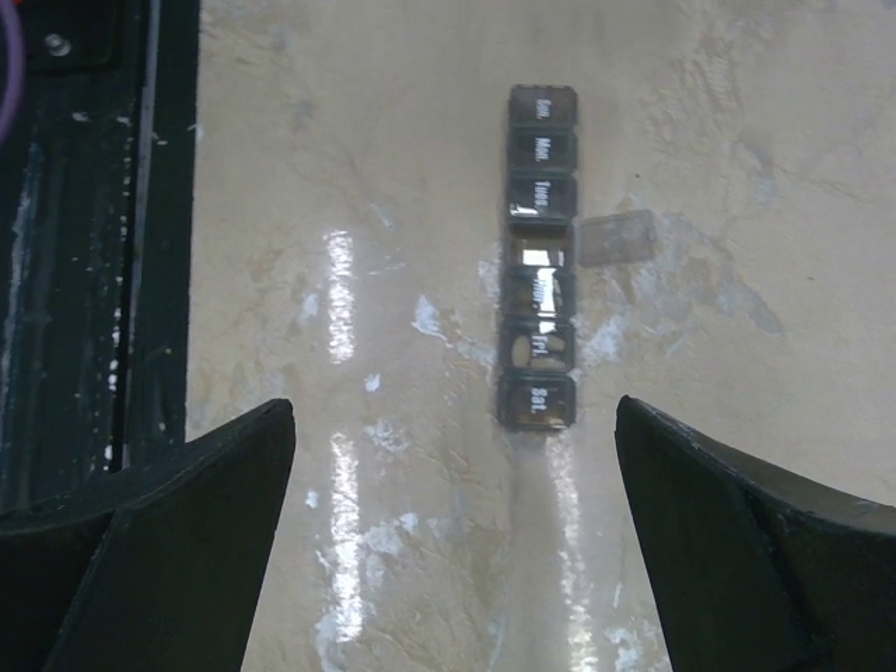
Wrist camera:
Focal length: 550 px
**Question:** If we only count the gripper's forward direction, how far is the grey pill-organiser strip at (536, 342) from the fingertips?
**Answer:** 4.1 in.

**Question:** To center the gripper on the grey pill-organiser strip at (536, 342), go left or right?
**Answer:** Right.

